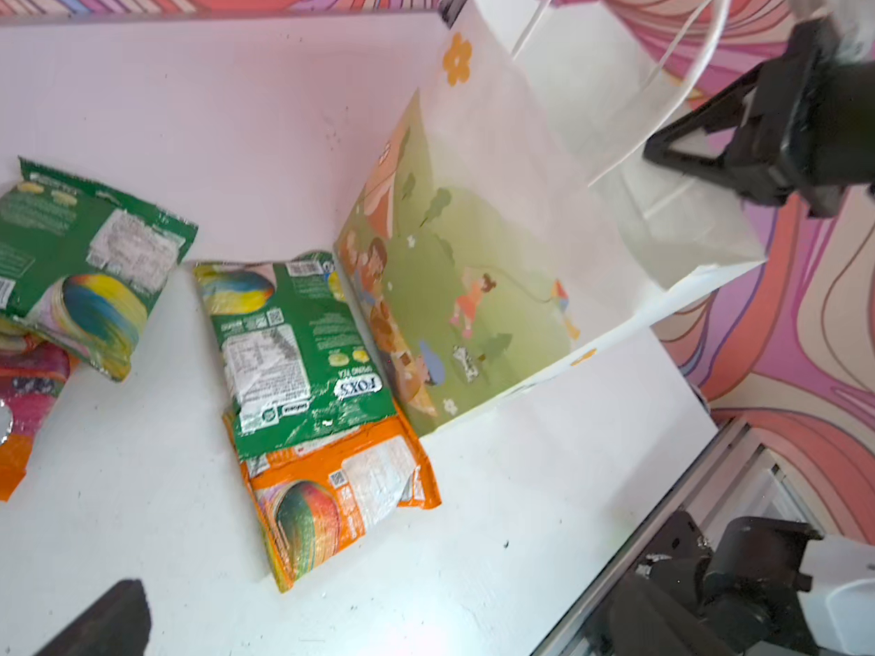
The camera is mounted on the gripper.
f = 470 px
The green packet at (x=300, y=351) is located 30.6 centimetres from the end effector's fingertips.
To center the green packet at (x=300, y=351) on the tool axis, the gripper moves 5.6 centimetres left and 9.4 centimetres down.
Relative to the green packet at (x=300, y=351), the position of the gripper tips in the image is lower.
